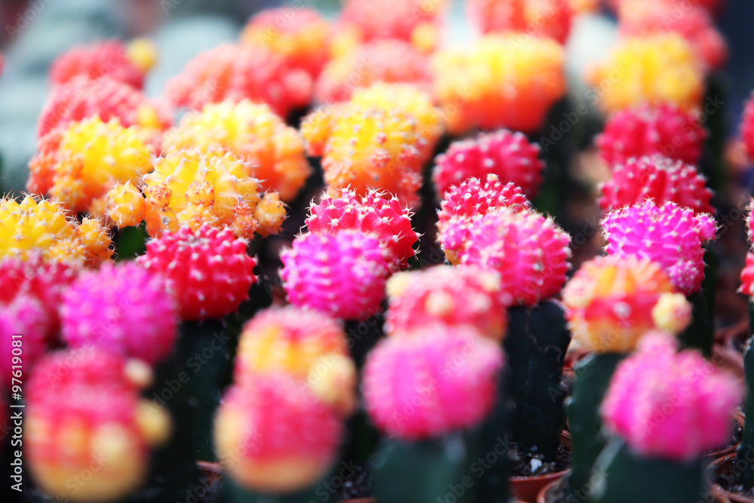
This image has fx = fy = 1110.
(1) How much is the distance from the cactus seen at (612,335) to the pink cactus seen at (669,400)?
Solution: About 43 mm.
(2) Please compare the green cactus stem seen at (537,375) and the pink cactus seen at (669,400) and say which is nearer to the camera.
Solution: The pink cactus.
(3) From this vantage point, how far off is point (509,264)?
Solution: About 351 mm.
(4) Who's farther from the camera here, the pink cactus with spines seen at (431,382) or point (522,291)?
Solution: Point (522,291).
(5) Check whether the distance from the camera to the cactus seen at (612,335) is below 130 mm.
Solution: No.
